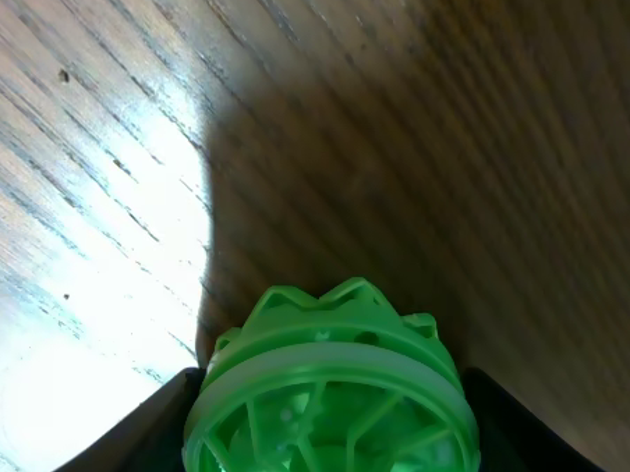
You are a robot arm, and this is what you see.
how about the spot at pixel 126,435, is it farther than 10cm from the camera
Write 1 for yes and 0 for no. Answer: 0
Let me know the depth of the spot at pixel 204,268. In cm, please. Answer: 8.8cm
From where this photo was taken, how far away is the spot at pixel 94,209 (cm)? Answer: 8.3cm
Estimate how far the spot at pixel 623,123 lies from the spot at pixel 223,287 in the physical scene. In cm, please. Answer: 7.7cm
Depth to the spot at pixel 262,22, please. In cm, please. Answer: 6.8cm
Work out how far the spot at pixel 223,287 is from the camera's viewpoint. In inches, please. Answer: 3.5in
